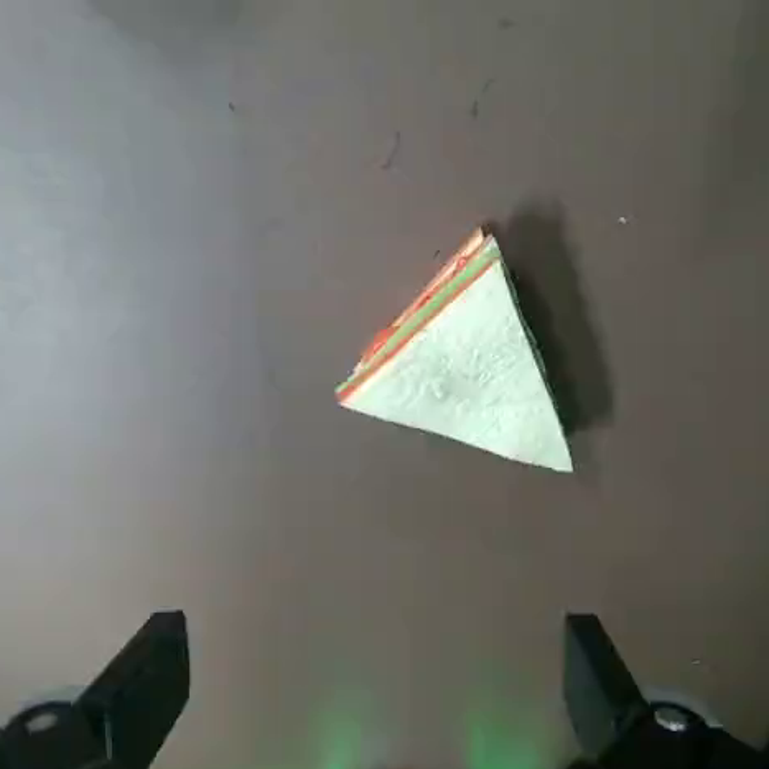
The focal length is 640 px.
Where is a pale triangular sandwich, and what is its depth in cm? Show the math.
Position in the image: (452, 371)
Edges: (451, 437), (504, 265)
Size in the image = sqrt((504 - 451)**2 + (437 - 265)**2) = 180 px
Actual size ~ 10.2 cm
Distance = focal length * actual size / size in the image = 640 * 10.2 / 180 = 36.3 cm
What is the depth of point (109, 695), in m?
0.10
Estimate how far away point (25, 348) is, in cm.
38.4
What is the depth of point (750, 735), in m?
0.57
